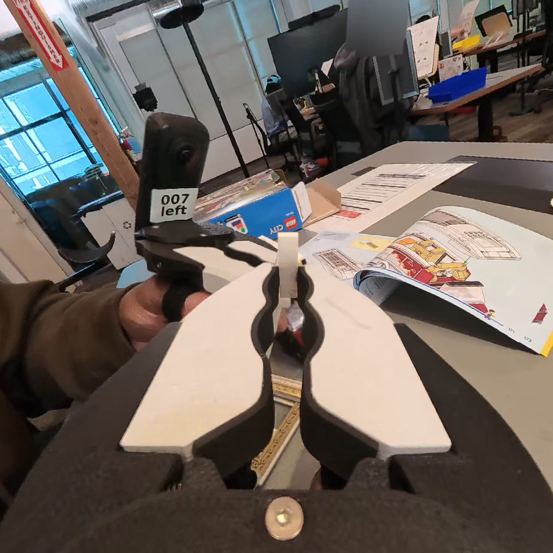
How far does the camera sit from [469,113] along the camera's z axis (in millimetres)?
4397

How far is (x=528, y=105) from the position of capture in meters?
3.68

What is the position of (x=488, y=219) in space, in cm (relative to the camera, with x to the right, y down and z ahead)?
(20.4, -5.4, 31.0)

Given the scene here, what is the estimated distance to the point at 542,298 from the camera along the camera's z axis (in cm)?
24.3

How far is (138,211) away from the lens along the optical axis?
278 millimetres

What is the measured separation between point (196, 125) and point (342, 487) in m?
0.26

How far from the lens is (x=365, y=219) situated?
0.52 metres

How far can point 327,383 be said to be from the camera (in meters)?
0.07

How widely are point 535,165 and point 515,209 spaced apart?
0.14 m

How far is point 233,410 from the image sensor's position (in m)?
0.07

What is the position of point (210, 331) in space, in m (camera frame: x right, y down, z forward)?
(-0.018, 0.016, 0.093)

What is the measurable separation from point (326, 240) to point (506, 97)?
543.5 cm

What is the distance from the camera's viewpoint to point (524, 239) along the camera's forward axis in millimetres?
287

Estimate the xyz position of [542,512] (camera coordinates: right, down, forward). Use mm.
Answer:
(44, 39, 50)

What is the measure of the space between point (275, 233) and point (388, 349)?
19.82 inches

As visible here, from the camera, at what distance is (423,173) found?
596 millimetres
